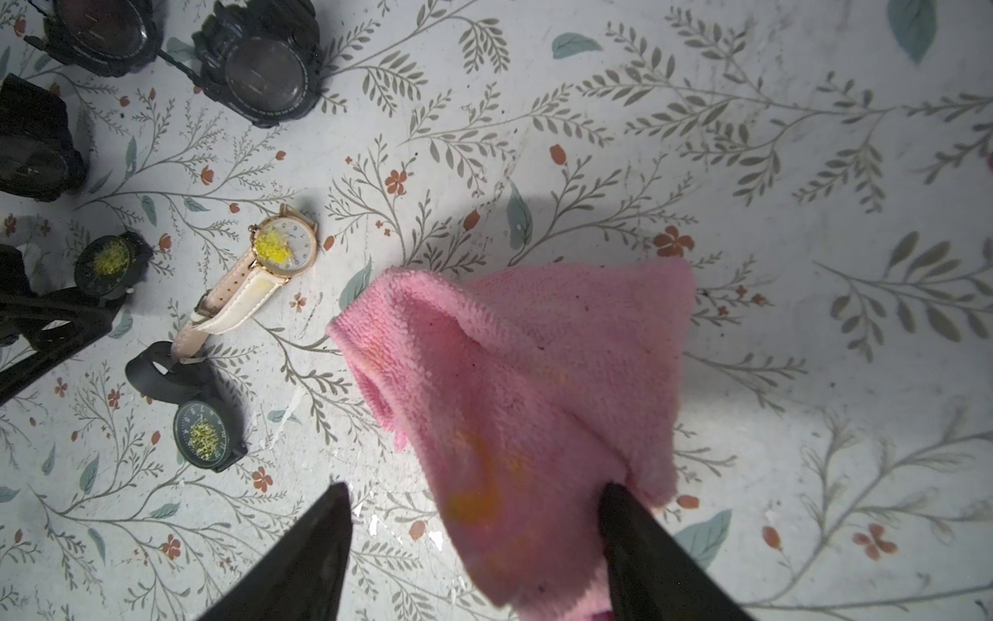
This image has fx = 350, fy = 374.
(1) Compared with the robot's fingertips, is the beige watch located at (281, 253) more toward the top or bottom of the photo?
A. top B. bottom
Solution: A.
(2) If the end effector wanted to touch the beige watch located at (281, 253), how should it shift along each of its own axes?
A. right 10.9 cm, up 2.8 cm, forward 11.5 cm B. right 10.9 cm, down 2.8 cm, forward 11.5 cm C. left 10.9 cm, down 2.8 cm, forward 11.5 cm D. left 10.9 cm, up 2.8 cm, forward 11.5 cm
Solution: D.
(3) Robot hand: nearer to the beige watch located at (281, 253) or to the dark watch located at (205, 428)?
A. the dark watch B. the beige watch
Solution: B.
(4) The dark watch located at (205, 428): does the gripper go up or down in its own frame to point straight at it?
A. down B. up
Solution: A.
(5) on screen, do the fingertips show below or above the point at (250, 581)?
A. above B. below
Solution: A.
